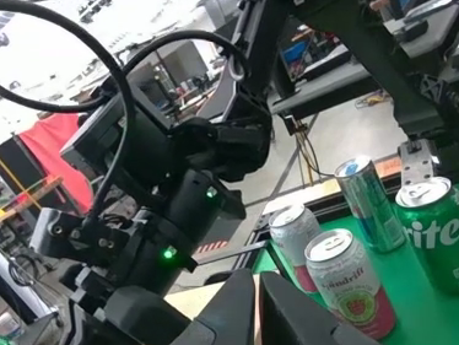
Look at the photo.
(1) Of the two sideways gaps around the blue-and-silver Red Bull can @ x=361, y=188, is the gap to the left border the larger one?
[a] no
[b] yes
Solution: [b]
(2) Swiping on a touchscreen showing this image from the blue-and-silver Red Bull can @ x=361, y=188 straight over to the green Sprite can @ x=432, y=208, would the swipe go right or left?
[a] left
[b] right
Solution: [b]
